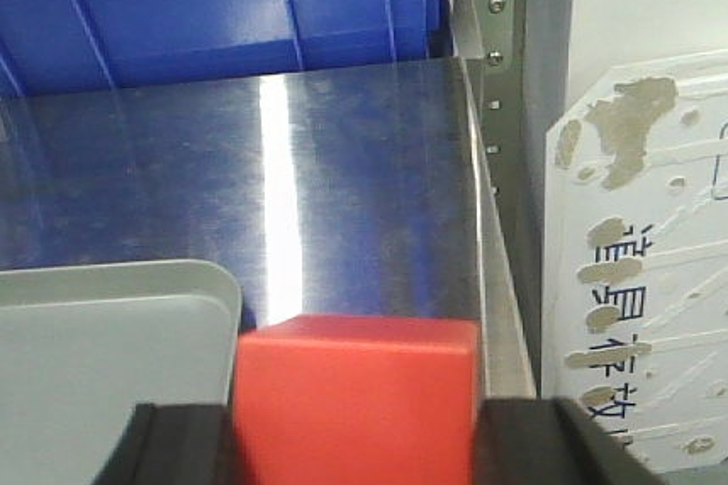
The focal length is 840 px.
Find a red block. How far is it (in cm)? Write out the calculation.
Position in the image: (350, 404)
Opposite edges: (239, 448), (470, 458)
Size in pixels = sqrt((470 - 239)**2 + (458 - 448)**2) = 231 px
True size ~ 3.1 cm
Depth = focal length * true size / size in pixels = 840 * 3.1 / 231 = 11.3 cm
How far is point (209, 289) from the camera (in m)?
0.417
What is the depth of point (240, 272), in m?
0.438
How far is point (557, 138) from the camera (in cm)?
85.9
